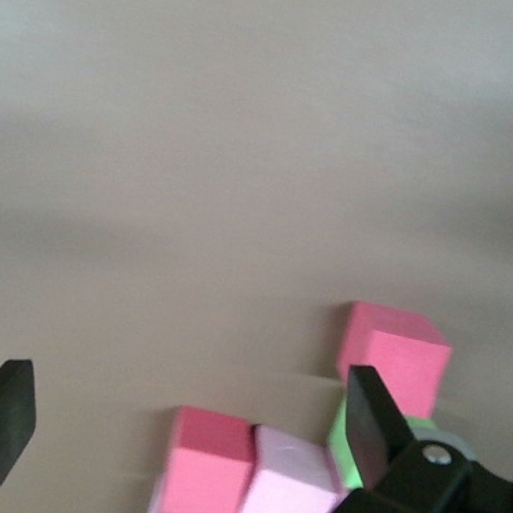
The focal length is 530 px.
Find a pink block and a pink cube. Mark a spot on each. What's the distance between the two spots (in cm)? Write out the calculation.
Pink block: at (399, 342), depth: about 38.5 cm
Pink cube: at (292, 480), depth: about 40.5 cm
Difference in the image plane: about 13.5 cm
Depth difference = 40.5 - 38.5 = 2.0 cm
Distance = sqrt(difference in the image plane^2 + depth difference^2) = sqrt(13.5^2 + 2.0^2) = 13.6 cm
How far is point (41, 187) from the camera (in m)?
0.43
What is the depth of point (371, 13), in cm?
40.6
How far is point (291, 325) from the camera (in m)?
0.45
